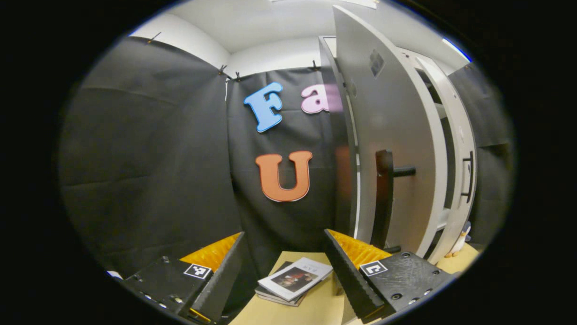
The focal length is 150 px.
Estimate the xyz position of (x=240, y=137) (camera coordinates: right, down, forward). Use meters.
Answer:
(-0.276, -0.163, 0.825)

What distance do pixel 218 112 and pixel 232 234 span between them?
0.774 m

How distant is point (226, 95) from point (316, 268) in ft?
3.794

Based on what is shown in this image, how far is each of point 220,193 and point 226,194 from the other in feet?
0.147

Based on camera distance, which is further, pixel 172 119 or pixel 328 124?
pixel 328 124

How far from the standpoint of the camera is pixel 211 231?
0.615m

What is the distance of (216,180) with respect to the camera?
695mm

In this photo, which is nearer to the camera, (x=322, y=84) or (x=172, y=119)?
(x=172, y=119)

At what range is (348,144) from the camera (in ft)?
1.003

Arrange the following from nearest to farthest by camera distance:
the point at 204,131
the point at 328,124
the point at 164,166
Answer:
the point at 164,166 → the point at 204,131 → the point at 328,124

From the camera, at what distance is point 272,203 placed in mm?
818

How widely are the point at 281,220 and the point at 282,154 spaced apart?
42.5 centimetres

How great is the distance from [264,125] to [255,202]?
50.2cm

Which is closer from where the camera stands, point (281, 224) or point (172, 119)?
point (172, 119)

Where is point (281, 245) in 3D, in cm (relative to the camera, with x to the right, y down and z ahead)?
(-3.9, 58.2, 80.6)

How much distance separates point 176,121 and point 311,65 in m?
0.851

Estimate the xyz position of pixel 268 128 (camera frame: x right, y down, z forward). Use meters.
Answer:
(-0.111, -0.217, 0.827)

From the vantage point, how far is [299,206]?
0.791m

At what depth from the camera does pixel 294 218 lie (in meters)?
0.794

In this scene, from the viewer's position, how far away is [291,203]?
80.0cm

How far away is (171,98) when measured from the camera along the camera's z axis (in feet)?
1.468

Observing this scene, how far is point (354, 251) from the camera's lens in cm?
9.0

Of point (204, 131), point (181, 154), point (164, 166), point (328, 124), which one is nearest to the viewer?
point (164, 166)
